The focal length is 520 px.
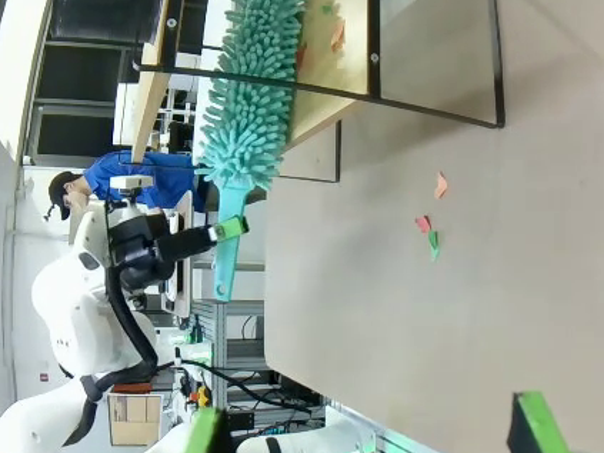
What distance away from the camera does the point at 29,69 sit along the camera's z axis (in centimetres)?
451.0

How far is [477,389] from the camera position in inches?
19.84

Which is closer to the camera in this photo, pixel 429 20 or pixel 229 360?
pixel 429 20

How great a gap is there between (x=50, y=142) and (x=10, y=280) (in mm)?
1555

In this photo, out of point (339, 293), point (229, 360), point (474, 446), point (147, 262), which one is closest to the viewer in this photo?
point (474, 446)

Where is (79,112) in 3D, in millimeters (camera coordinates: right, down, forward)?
(-2460, -1280, 5223)

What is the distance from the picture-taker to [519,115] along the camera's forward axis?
1.544 ft

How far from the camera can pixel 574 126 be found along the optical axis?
1.323 ft

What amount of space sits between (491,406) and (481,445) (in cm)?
4.8

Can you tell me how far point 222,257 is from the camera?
63.4 cm

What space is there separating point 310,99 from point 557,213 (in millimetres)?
290

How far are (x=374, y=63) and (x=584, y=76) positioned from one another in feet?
0.620

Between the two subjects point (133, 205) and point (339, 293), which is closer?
point (133, 205)

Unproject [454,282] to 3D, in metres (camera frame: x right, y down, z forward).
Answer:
(0.172, 0.062, 0.557)

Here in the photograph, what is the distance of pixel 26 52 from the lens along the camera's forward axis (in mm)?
4468

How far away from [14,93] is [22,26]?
690 mm

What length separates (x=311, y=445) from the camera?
978mm

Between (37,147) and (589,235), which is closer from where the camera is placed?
(589,235)

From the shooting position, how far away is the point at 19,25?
437.9cm

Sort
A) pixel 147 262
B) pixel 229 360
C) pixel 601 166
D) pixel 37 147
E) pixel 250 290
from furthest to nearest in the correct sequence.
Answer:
pixel 37 147 → pixel 250 290 → pixel 229 360 → pixel 147 262 → pixel 601 166

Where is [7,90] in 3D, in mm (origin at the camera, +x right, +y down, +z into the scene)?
(-2959, -1396, 4461)

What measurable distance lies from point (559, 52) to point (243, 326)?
2579 mm

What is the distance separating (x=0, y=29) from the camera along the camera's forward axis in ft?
14.118
